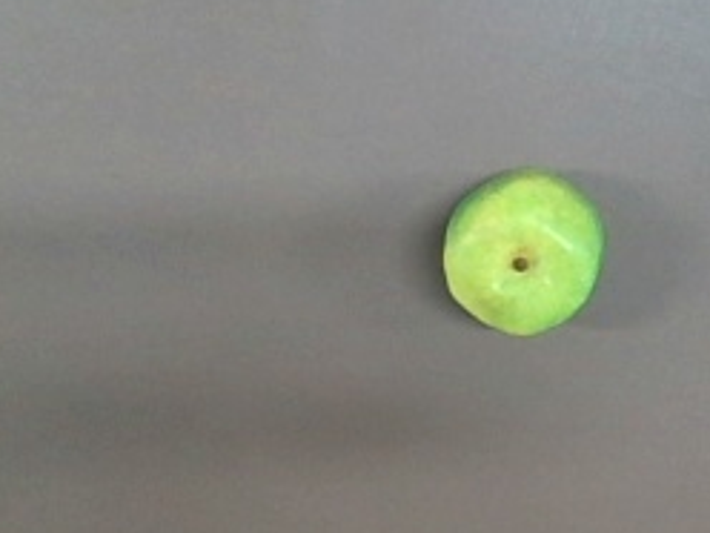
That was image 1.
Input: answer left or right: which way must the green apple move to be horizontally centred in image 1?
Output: left
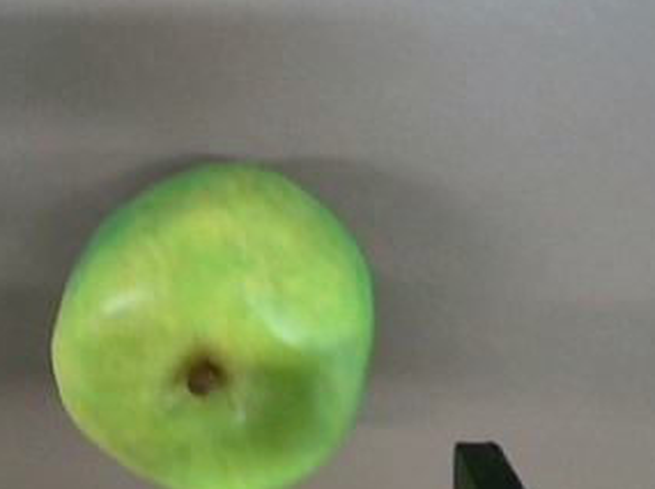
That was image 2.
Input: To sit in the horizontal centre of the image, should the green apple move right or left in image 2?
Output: right
